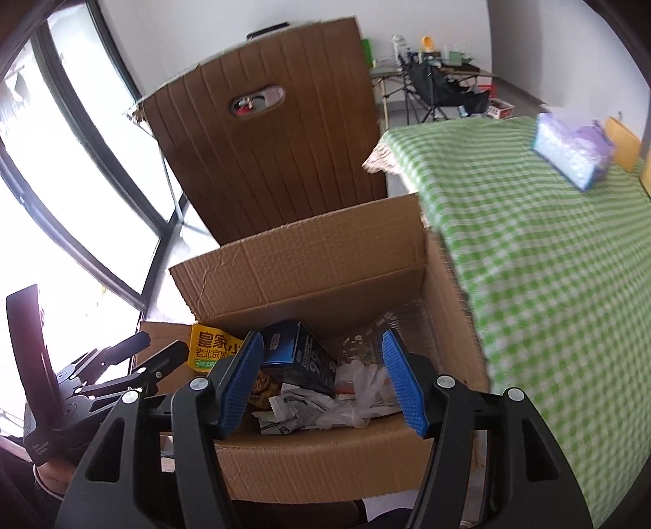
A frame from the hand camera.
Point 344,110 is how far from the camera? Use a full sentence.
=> The estimated depth of point 344,110 from the camera is 338 millimeters.
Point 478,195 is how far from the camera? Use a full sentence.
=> The estimated depth of point 478,195 from the camera is 193 millimeters.
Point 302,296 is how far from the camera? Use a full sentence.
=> The estimated depth of point 302,296 from the camera is 276 millimeters.
